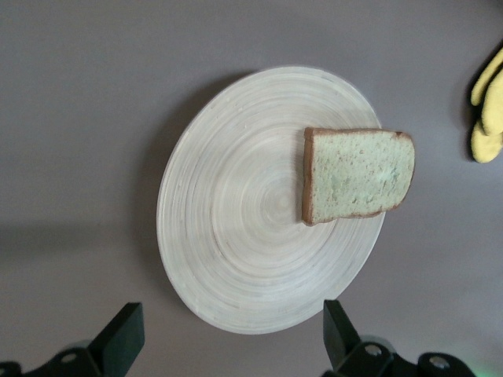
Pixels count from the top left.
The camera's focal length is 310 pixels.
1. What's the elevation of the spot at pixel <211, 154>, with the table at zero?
About 2.4 cm
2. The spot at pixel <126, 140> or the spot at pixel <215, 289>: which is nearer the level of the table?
The spot at pixel <126, 140>
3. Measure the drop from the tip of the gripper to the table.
About 17.5 cm
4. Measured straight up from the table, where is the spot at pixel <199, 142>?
About 3.3 cm
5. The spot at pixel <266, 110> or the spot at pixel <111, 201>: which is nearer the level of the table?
The spot at pixel <111, 201>
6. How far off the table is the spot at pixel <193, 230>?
About 2.4 cm
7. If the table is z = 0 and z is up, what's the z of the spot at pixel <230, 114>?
About 2.9 cm
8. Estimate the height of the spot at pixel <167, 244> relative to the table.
About 3.8 cm
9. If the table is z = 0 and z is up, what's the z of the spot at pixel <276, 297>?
About 2.1 cm
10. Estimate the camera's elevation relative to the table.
About 30.6 cm
